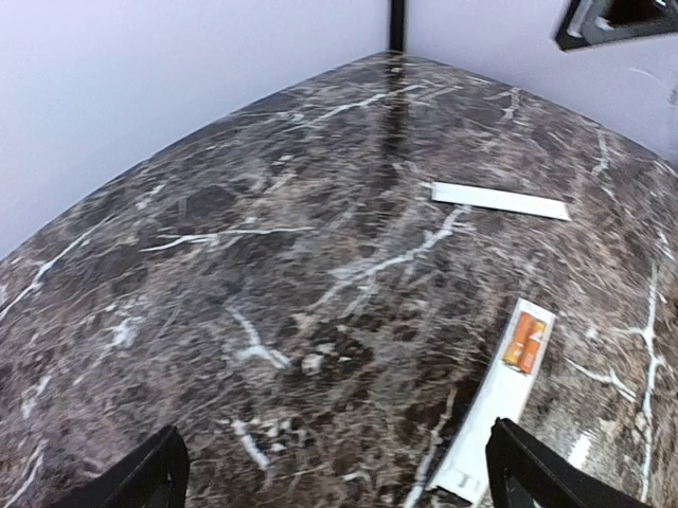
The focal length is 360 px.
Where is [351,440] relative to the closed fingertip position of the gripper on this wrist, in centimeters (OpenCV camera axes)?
(1.0, 6.1, 11.3)

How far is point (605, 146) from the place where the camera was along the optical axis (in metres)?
0.429

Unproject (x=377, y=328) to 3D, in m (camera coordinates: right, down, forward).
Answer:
(0.034, 0.053, 0.259)

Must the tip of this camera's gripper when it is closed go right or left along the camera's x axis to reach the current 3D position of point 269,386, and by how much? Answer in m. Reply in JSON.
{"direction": "left", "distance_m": 0.043}

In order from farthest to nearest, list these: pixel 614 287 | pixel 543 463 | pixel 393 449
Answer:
pixel 614 287 → pixel 393 449 → pixel 543 463

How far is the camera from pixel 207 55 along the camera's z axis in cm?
46.6

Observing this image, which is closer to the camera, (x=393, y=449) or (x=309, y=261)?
(x=393, y=449)

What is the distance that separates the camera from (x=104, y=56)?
0.354 meters

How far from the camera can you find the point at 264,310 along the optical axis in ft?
0.899

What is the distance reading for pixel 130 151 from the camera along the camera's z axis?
1.482 ft

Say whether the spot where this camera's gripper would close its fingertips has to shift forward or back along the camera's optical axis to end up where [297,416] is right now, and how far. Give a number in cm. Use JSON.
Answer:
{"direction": "forward", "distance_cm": 12.6}

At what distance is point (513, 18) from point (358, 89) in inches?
14.46

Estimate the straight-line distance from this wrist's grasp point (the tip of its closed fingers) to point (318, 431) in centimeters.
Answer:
13.2

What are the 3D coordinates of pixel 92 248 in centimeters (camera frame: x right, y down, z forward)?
(-25.4, -0.8, 33.2)

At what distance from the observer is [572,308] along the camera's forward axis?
0.256m

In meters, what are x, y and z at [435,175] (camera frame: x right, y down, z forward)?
(0.115, -0.088, 0.379)

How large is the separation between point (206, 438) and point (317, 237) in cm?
19.1

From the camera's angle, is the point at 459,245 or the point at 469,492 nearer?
the point at 469,492

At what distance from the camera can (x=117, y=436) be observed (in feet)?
0.672

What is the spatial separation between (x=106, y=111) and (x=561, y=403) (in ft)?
1.903

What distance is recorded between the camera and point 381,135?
1.435 feet

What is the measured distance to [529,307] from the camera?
23.6 cm

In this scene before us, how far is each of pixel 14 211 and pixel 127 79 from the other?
0.761ft

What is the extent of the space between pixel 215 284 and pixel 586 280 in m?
0.328

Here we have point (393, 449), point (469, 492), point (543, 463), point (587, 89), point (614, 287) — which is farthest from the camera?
point (587, 89)

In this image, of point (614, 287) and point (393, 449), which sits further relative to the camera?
point (614, 287)

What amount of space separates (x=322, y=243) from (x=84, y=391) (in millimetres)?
238
